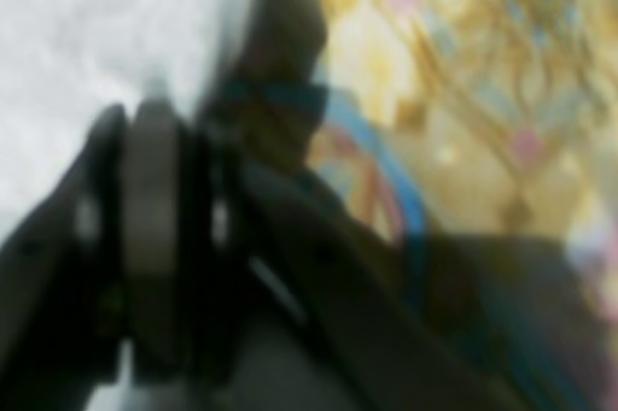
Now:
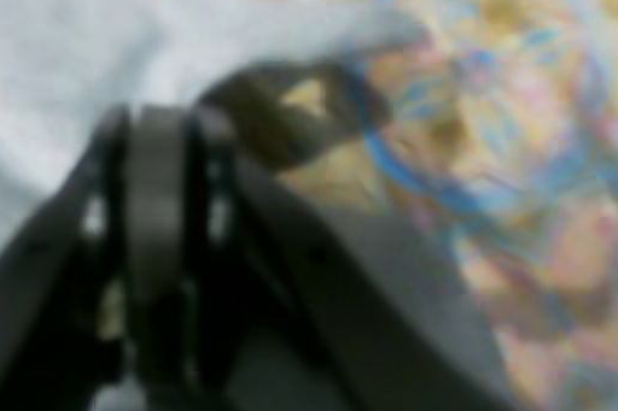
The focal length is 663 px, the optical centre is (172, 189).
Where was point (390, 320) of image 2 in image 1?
on the gripper
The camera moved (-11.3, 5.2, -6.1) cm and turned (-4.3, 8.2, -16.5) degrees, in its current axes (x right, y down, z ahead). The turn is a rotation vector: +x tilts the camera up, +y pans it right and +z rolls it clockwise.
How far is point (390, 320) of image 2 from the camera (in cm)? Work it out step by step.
In image 1: it moves with the camera, so can't triangulate
Depth by eye ≈ 7.3 cm
